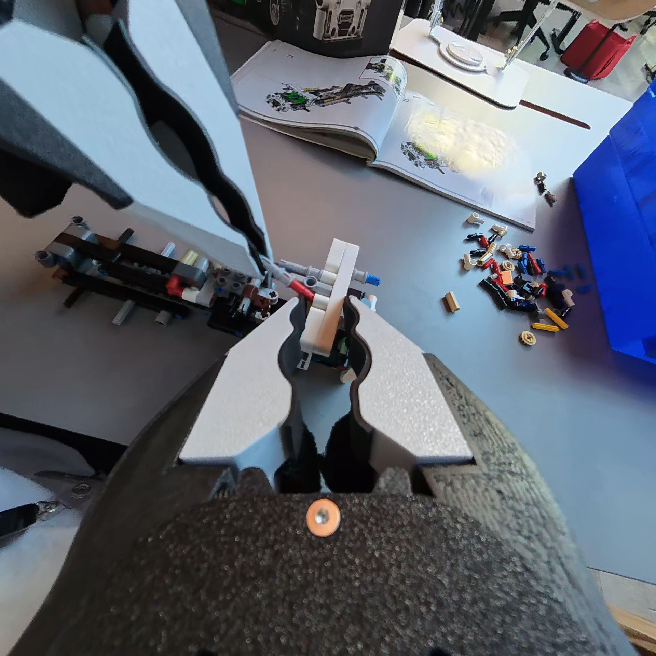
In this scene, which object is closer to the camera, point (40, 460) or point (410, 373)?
point (410, 373)

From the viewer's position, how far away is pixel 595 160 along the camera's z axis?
0.335m

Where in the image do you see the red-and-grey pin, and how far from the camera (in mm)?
(296, 285), 140 mm

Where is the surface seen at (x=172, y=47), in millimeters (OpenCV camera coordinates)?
(-53, -95, 94)

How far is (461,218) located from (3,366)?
37.8 centimetres

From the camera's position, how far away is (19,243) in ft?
0.625

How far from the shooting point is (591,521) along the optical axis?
7.17 inches

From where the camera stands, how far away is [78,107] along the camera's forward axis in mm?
77

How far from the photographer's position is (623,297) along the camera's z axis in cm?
25.0

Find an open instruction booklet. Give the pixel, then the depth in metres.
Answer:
(355, 117), 0.285 metres

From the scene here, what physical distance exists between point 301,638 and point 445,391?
6.2 cm

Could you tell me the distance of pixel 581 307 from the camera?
10.49 inches

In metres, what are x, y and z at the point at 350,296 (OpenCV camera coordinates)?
(0.011, -0.015, 0.131)

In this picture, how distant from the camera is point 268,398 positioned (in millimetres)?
78

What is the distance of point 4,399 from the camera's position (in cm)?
15.2

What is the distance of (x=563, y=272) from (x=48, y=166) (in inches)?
14.65

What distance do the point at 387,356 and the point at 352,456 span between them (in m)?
0.106

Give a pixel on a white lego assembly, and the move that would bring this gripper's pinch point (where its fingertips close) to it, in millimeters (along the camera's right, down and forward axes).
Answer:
(339, 280), offset (7, -10, -4)

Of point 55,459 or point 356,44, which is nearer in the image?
point 55,459

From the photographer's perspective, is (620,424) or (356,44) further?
(356,44)

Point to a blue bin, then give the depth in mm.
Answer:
(621, 230), 272 mm
